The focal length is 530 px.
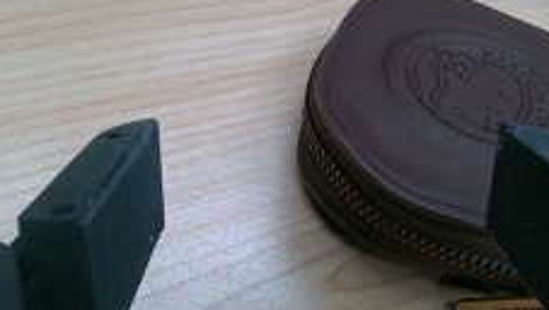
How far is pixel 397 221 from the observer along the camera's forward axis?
0.422 feet

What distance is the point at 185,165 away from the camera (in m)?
0.157

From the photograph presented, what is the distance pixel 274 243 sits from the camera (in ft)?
0.481

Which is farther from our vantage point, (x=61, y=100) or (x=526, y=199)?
(x=61, y=100)

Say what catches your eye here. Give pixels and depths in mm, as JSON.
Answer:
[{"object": "brown zip pouch", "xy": [453, 127], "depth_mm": 142}]

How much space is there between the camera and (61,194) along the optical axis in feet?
0.238

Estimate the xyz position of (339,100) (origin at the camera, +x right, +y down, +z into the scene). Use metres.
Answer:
(0.018, -0.015, 0.142)

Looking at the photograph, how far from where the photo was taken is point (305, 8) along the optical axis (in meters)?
0.216

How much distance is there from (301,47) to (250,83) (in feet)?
0.098

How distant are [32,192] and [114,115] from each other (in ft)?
0.114

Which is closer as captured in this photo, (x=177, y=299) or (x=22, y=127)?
(x=177, y=299)

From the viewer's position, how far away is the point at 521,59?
0.169 m

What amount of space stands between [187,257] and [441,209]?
0.065 m

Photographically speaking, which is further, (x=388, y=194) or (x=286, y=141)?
(x=286, y=141)

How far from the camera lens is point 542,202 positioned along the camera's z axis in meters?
0.083

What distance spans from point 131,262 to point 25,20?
5.26 inches

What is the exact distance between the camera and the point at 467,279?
0.141m

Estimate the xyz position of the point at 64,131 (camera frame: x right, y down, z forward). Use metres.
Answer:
(-0.063, -0.007, 0.157)
